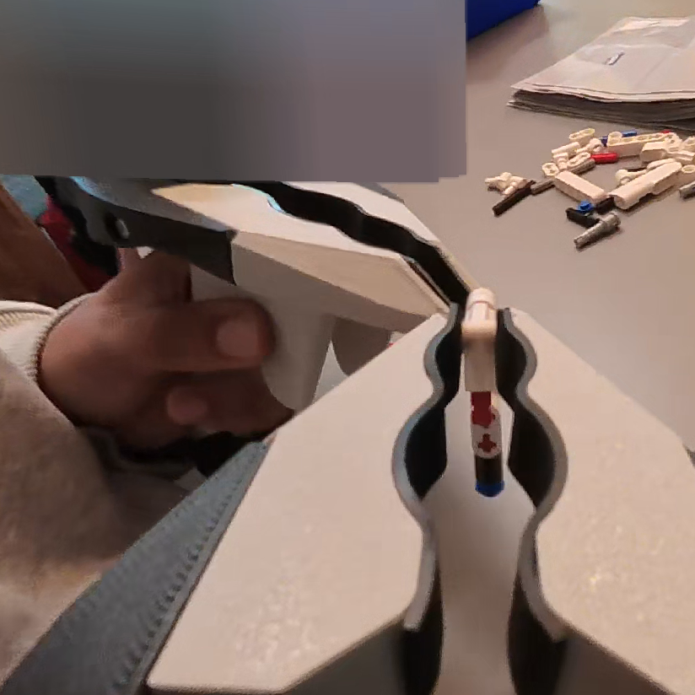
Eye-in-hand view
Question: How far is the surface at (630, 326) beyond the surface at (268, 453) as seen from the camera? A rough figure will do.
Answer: 0.16 m

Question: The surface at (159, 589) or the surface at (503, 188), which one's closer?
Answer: the surface at (159, 589)

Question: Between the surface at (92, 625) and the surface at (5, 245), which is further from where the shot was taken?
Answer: the surface at (5, 245)

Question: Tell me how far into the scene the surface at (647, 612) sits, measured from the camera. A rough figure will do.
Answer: 0.07 m

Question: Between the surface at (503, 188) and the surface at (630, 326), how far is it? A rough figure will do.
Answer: 0.14 m

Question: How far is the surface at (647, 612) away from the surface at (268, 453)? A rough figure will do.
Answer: 0.05 m

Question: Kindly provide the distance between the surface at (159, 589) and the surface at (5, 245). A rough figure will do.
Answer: 1.98 m

